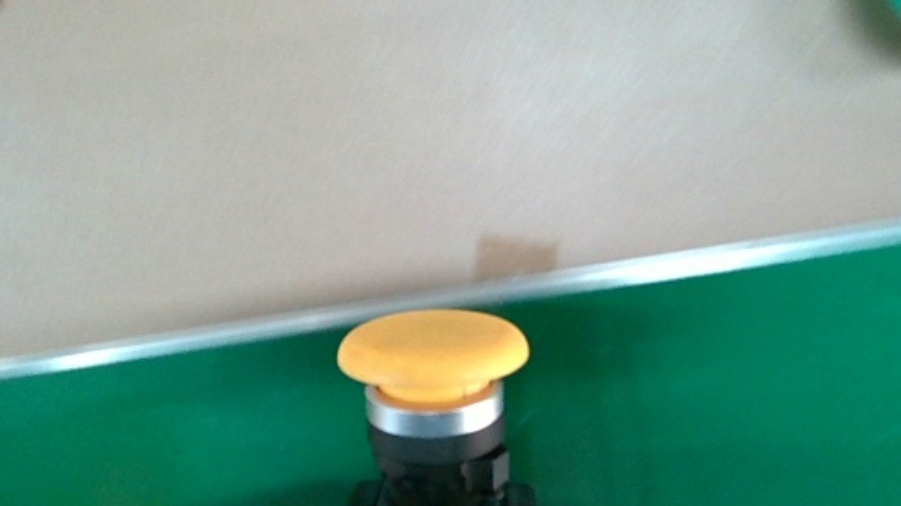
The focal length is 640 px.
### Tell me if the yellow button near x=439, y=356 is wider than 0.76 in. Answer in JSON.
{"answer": true}

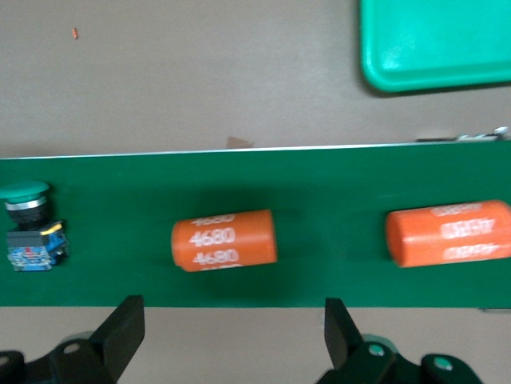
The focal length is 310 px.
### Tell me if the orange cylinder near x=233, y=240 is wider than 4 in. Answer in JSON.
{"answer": false}

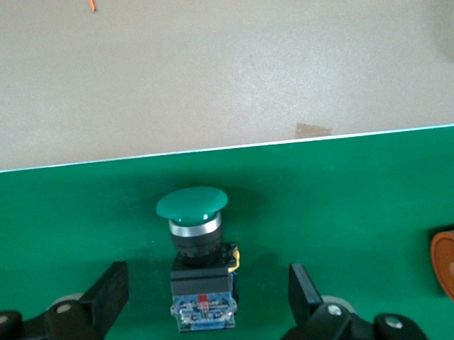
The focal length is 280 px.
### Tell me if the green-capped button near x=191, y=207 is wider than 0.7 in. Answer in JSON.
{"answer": true}

